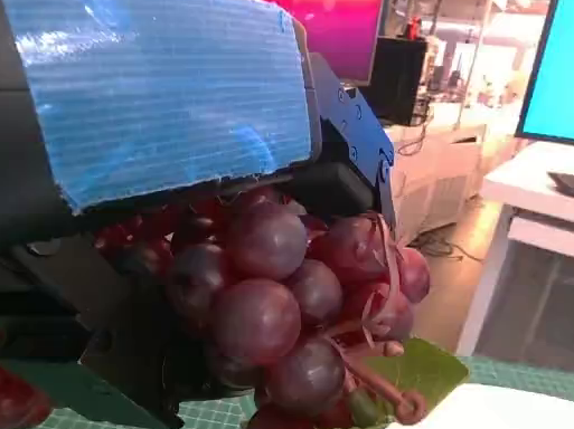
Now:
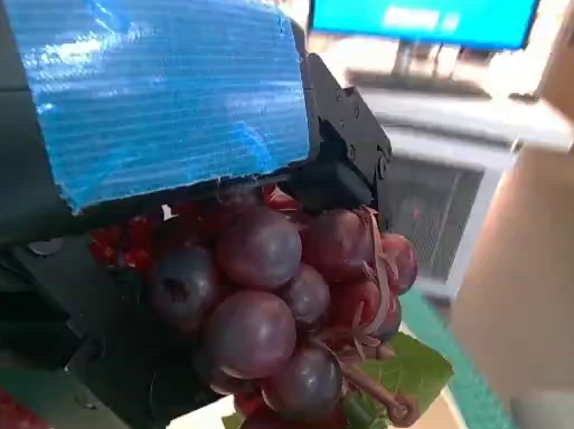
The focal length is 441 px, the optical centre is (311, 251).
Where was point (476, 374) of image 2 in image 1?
out of view
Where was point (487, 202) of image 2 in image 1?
out of view
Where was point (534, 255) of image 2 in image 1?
out of view
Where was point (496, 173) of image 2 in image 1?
out of view
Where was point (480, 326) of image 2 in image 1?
out of view
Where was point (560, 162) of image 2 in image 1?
out of view
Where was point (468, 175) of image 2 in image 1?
out of view
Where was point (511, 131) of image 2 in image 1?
out of view
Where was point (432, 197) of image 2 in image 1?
out of view
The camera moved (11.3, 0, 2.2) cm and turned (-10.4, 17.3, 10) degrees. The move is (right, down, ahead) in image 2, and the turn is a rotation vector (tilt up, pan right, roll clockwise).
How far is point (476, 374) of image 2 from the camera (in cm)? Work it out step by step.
Same point in image 1: out of view, so can't triangulate
Depth by eye ≈ 34.1 cm
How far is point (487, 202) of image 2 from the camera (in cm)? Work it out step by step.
Same point in image 1: out of view, so can't triangulate
Depth by eye ≈ 150.0 cm
